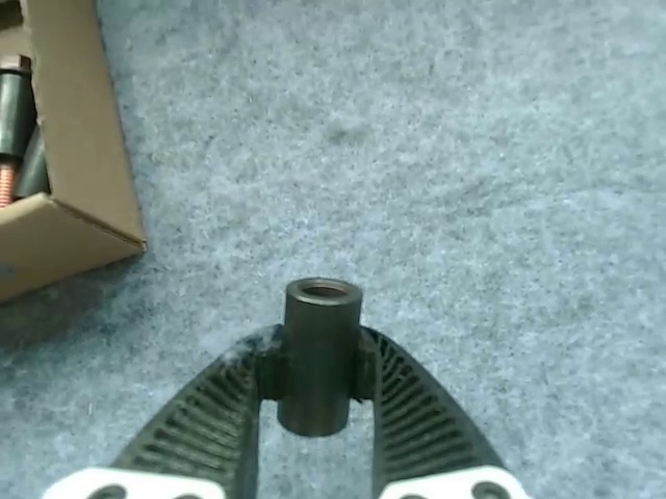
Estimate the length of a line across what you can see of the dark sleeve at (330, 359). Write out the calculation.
True size ≈ 1.9 cm
Edges: (283, 352), (358, 363)
Size in pixels = √((358 − 283)² + (363 − 352)²) = 76 px
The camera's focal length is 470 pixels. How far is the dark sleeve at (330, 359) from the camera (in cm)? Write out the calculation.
Depth = focal length × true size / size in pixels = 470 × 1.9 / 76 = 11.8 cm
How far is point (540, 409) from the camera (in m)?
0.15
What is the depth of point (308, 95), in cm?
18.6
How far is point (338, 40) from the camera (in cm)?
19.1
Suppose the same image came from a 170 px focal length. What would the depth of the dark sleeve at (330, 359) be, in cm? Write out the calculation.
Depth = focal length × true size / size in pixels = 170 × 1.9 / 76 = 4.2 cm
